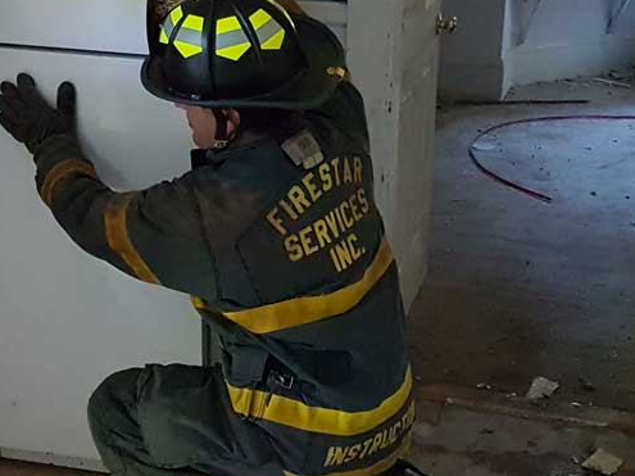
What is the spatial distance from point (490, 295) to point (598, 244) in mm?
720

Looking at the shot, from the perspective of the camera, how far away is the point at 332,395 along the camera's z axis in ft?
6.87

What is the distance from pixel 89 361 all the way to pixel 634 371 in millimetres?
1680

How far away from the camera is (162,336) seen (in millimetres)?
2474

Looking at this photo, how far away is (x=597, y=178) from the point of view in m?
5.16

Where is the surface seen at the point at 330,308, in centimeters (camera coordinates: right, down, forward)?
(2, 13, 202)

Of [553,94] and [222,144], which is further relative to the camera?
[553,94]

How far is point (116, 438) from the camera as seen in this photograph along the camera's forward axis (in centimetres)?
226

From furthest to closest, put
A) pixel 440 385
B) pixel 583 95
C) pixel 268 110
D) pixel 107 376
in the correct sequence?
pixel 583 95, pixel 440 385, pixel 107 376, pixel 268 110

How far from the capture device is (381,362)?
2128 mm

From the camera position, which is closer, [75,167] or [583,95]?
[75,167]

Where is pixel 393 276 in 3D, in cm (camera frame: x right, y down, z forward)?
(15, 8, 218)

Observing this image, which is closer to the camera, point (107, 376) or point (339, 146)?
point (339, 146)

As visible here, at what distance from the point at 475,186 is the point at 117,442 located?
3.05 metres

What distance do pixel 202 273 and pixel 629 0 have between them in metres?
5.79

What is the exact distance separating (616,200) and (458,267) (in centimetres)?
110

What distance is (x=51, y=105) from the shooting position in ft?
7.67

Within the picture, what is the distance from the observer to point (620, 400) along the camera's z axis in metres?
3.17

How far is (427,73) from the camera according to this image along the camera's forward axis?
136 inches

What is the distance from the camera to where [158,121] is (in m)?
2.29

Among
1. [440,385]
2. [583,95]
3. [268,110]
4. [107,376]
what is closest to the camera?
[268,110]

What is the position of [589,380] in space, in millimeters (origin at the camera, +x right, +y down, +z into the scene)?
(797, 418, 3283)

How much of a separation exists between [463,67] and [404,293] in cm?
328
